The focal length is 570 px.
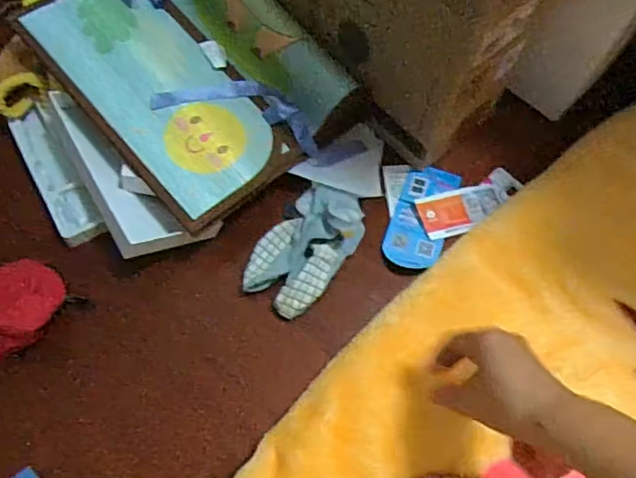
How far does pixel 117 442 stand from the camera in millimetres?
519

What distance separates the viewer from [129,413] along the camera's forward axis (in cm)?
53.1

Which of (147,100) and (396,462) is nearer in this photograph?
(396,462)

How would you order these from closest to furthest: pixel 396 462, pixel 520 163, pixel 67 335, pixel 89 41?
pixel 396 462 < pixel 67 335 < pixel 89 41 < pixel 520 163

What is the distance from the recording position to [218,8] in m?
0.644

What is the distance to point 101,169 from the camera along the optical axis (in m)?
0.571

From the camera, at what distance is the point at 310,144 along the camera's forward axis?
613mm

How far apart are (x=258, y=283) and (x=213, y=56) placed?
0.854 feet

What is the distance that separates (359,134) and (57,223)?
337 millimetres

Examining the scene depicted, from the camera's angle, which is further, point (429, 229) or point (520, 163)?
point (520, 163)

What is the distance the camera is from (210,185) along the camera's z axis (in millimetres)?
568

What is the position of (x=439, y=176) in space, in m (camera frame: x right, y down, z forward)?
(0.139, -0.071, 0.649)

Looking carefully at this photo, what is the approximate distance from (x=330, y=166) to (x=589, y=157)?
0.948 feet

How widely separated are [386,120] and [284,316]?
0.247 meters

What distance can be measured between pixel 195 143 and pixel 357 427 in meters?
0.317

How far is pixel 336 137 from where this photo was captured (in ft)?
2.056

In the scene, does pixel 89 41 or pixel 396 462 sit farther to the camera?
pixel 89 41

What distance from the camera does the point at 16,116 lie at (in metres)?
0.616

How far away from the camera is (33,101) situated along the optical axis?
62.2 centimetres

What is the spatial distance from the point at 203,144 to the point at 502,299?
333mm

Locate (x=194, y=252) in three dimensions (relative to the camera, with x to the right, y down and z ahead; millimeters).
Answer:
(-130, 14, 598)

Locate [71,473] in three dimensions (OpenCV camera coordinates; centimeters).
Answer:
(-21.8, 20.7, 50.1)

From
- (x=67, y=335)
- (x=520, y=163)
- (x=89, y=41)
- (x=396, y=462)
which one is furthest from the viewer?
(x=520, y=163)
